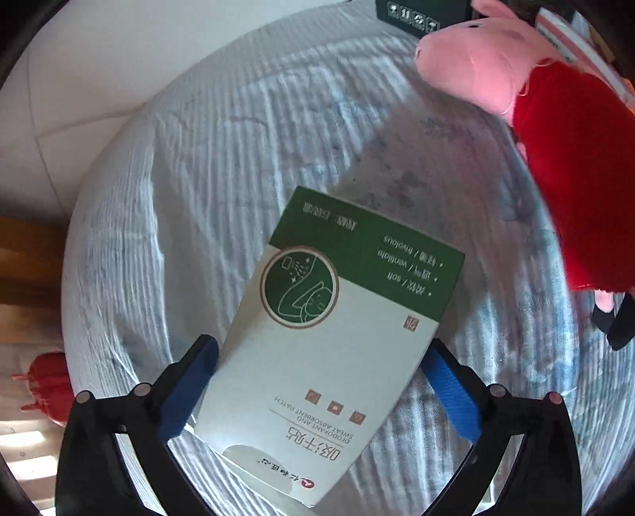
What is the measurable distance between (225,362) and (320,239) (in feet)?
0.214

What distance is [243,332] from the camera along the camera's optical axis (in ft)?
0.308

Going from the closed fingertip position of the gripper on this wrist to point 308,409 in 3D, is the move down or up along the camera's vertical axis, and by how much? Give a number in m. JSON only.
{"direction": "down", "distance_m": 0.019}

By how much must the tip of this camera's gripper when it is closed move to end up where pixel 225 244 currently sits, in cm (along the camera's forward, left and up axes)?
(0.7, 5.4, 4.9)

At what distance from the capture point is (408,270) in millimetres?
82

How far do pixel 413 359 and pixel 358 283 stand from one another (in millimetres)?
34

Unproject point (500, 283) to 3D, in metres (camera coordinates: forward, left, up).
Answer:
(0.101, -0.096, -0.008)

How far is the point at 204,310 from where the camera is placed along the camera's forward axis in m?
0.135

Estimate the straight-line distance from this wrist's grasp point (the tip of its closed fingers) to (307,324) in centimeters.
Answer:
4.5

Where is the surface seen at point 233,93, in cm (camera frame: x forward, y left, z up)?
(15.9, 7.0, 14.7)

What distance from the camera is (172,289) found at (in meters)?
0.142

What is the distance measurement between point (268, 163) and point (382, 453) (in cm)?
18.3

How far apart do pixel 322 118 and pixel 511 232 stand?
13.3 cm

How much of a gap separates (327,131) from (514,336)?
0.161m

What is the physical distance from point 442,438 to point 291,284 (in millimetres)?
116

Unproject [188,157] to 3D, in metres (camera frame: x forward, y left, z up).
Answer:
(0.157, 0.099, 0.086)

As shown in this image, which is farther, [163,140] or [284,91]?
[163,140]

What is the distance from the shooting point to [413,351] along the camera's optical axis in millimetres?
77

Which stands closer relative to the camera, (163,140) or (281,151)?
(281,151)

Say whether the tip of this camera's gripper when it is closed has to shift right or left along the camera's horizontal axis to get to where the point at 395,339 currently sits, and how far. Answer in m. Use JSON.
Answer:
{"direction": "right", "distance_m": 0.028}

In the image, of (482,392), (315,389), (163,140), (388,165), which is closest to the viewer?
(482,392)

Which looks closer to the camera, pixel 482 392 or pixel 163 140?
pixel 482 392

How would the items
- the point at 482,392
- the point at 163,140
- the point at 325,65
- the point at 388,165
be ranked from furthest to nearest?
1. the point at 163,140
2. the point at 325,65
3. the point at 388,165
4. the point at 482,392

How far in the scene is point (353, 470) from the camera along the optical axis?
0.103 m

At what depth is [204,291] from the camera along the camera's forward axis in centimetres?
13.6

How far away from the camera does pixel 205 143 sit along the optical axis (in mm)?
155

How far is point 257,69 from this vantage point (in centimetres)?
15.8
